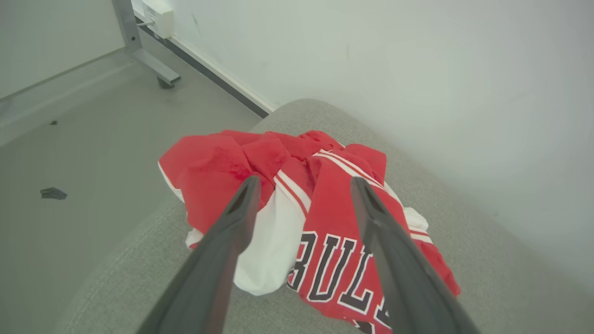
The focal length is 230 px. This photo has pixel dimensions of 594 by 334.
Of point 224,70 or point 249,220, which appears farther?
point 224,70

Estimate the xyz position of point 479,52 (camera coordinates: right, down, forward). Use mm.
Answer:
(313, -216, 375)

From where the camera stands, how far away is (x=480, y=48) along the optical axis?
1.222ft

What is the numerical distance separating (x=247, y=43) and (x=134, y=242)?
0.543 meters

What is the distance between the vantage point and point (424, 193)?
1.220 ft

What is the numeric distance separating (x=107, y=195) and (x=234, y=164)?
0.497 metres

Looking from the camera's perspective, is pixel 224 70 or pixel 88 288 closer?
pixel 88 288

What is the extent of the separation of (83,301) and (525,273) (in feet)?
2.003

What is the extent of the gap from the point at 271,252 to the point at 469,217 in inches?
14.94

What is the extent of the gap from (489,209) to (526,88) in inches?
12.51

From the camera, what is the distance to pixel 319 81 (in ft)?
1.809

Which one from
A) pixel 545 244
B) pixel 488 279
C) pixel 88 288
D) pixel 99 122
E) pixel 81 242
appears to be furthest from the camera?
pixel 99 122

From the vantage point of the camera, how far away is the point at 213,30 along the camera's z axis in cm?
59.9

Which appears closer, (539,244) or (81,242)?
(81,242)

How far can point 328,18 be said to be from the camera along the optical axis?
450mm

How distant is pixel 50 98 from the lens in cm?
61.4

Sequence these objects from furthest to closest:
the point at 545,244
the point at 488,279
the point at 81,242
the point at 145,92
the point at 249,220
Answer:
1. the point at 145,92
2. the point at 545,244
3. the point at 81,242
4. the point at 488,279
5. the point at 249,220

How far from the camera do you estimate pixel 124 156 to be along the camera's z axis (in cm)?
58.3

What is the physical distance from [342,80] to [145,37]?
80.9cm

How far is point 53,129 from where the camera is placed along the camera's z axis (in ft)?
1.892

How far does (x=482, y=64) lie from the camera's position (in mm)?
384

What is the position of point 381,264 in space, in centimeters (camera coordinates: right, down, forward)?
(2.8, 3.0, 7.6)

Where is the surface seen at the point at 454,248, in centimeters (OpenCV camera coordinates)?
(23.1, 10.7, 32.7)
